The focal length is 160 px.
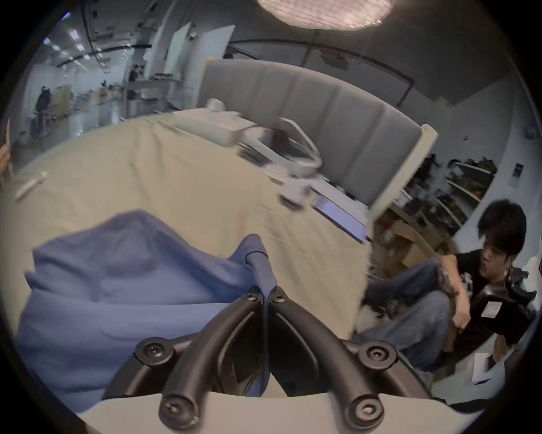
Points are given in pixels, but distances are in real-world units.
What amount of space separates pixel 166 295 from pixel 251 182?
290 mm

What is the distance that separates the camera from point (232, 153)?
453 mm

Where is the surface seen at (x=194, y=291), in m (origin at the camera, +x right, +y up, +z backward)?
(-0.081, -0.077, -0.145)

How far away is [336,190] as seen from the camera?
0.498 metres

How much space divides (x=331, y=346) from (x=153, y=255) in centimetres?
19.0

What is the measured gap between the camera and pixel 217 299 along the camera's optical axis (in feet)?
0.485

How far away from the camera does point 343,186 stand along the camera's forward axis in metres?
0.528

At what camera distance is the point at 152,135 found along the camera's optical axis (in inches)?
15.67

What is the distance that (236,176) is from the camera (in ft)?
1.187

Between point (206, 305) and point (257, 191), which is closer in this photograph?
point (206, 305)

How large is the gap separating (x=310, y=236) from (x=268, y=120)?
0.514 metres

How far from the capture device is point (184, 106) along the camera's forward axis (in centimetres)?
249.3

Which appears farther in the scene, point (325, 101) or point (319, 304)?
point (325, 101)

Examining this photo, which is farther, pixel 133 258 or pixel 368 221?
pixel 368 221

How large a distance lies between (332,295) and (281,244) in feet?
0.373

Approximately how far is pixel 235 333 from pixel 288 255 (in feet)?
0.610

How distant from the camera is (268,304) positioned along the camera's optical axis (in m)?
0.082

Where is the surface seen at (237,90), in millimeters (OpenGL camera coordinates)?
(-154, 584, -572)

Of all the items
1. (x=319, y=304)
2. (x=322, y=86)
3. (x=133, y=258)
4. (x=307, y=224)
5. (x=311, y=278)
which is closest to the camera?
(x=133, y=258)

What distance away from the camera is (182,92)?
2.378 metres

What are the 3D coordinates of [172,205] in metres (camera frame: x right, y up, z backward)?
(-0.163, 0.020, -0.233)

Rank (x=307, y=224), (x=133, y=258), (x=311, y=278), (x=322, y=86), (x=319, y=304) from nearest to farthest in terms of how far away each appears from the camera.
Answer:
(x=133, y=258) → (x=319, y=304) → (x=311, y=278) → (x=307, y=224) → (x=322, y=86)

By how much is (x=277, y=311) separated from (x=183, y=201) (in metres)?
0.245
